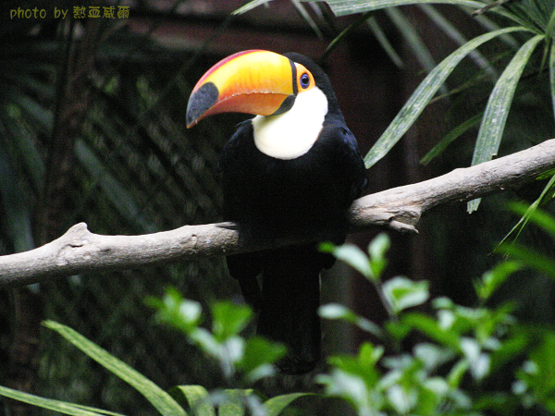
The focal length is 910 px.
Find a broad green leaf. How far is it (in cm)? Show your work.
Position in the image: (499, 107)
Edges: (468, 211), (536, 35)
Apparent span = √((536 - 468)² + (211 - 35)²) = 189 px
Physical span ≈ 22.8 cm
Distance from the camera = focal length × physical span / apparent span = 910 × 22.8 / 189 = 109.8 cm
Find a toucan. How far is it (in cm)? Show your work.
Position in the image: (281, 186)
Edges: (267, 53), (303, 372)
Apparent span = √((303 - 267)² + (372 - 53)²) = 321 px
Physical span ≈ 40.1 cm
Distance from the camera = focal length × physical span / apparent span = 910 × 40.1 / 321 = 113.7 cm
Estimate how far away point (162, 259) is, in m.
1.026
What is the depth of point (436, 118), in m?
1.532
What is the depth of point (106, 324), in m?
1.532
